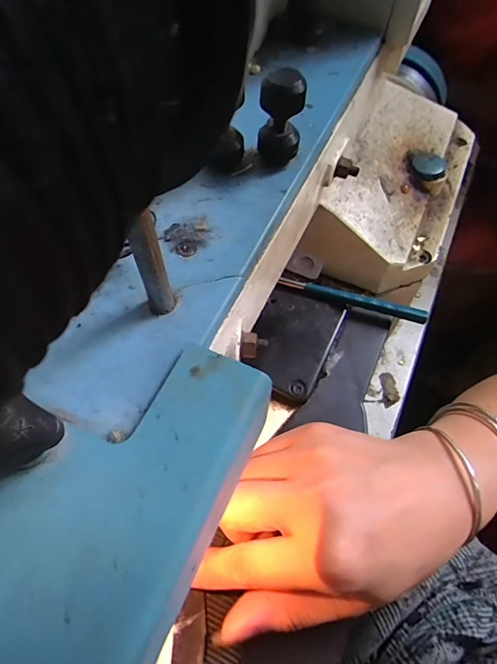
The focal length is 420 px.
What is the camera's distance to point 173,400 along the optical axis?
0.13 metres

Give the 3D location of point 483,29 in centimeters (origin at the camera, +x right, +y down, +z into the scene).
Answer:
(47.2, -60.6, 83.7)

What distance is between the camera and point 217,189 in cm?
17.6

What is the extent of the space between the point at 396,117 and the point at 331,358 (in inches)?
7.67

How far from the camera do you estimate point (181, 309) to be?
14.8 centimetres

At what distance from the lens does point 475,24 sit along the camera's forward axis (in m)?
0.85

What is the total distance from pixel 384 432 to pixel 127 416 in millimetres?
358

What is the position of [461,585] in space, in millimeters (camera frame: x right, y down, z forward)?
(223, 265, 437)

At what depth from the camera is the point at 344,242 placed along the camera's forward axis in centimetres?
27.3

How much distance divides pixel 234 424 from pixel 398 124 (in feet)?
0.94

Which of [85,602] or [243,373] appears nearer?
[85,602]

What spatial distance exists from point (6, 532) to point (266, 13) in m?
0.25

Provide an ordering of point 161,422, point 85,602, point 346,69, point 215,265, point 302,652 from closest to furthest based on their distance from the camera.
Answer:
point 85,602, point 161,422, point 215,265, point 302,652, point 346,69

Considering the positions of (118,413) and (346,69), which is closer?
(118,413)

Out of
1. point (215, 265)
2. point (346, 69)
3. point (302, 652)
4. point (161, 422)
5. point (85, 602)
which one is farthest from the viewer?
point (346, 69)

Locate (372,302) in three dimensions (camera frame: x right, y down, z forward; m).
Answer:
(0.080, -0.019, 0.270)

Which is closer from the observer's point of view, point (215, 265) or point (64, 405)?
point (64, 405)

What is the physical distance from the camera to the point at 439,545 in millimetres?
184

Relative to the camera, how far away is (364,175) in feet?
0.92

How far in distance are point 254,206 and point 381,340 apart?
147 millimetres

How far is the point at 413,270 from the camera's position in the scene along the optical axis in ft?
0.92

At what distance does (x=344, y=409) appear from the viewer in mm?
250

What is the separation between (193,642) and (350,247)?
233 millimetres
